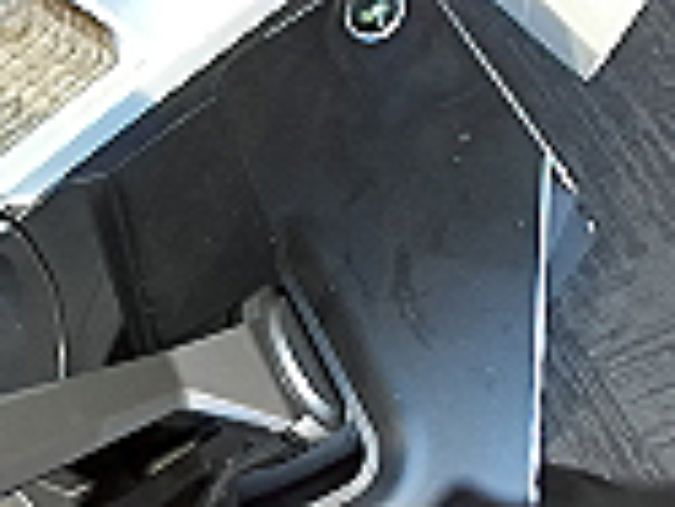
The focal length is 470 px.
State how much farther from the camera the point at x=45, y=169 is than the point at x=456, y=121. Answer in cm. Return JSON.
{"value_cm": 39.3}

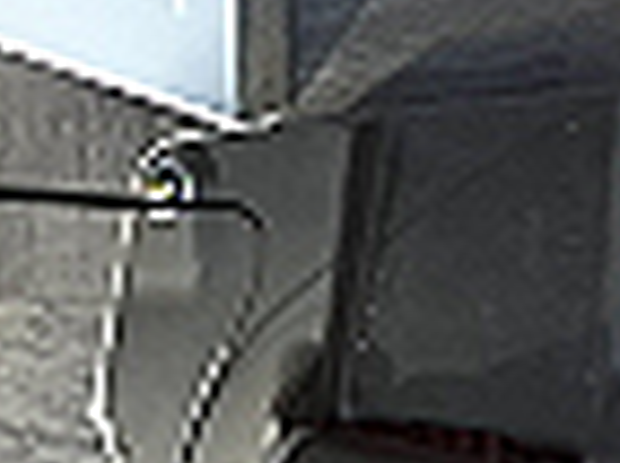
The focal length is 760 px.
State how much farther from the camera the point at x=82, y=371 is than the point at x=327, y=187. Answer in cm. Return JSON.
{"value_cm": 45.5}

